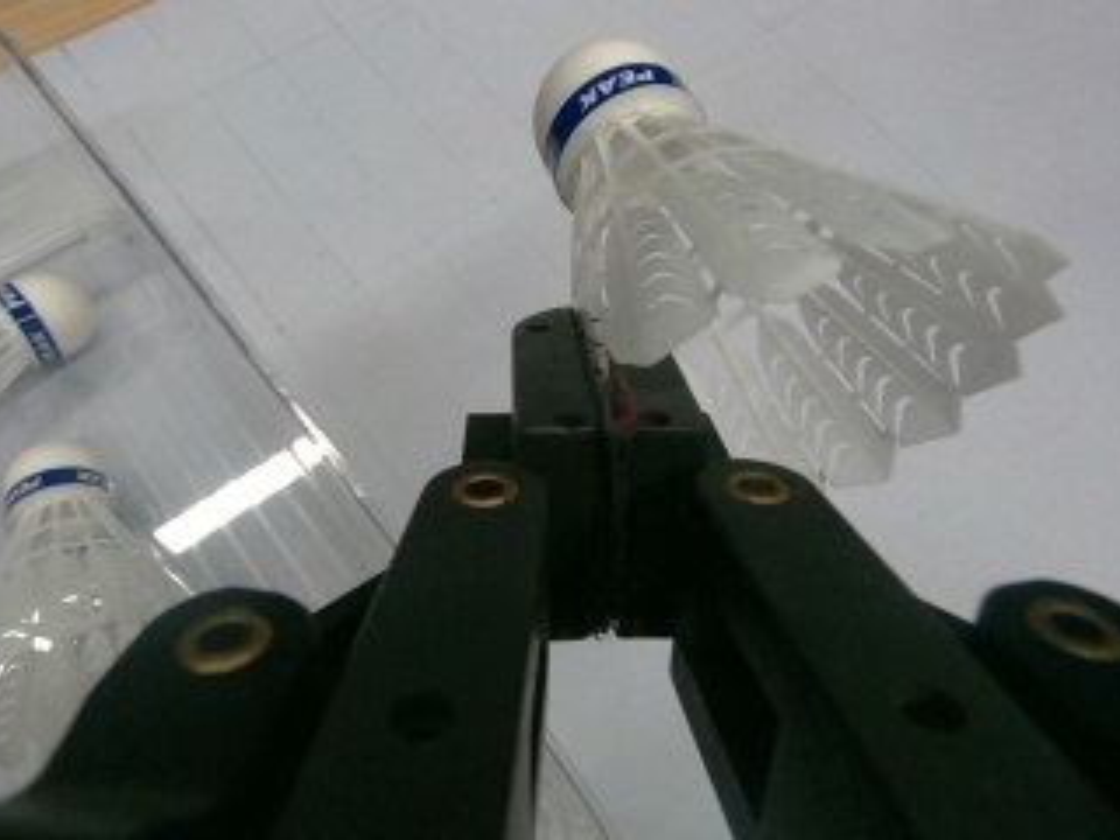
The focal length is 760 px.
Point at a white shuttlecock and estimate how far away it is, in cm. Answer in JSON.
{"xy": [82, 586], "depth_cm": 19.5}
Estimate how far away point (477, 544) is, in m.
0.071
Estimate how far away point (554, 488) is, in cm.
8.8
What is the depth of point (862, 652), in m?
0.057
